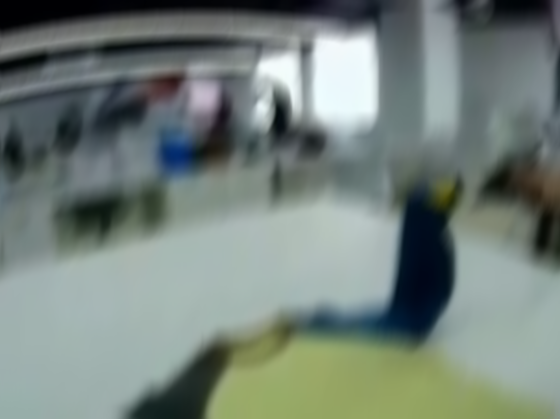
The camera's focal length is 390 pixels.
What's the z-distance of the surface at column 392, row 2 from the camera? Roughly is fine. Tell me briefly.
4.4 metres or so.

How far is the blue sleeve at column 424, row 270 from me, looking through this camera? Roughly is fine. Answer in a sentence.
The depth is 0.6 metres.

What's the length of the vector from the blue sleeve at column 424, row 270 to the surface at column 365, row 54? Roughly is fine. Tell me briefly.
Looks like 5.7 metres.

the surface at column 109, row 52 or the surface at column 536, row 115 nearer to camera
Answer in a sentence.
I'd say the surface at column 536, row 115.

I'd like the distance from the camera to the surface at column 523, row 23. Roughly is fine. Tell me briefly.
Approximately 4.1 metres.

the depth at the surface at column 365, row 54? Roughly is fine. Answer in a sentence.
I'd estimate 5.6 metres.

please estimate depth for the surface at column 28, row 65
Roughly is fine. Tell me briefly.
5.4 metres, roughly.

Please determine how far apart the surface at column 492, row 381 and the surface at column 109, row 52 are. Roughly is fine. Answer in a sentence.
It's about 6.9 metres.

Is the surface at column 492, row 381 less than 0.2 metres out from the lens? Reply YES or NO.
NO.

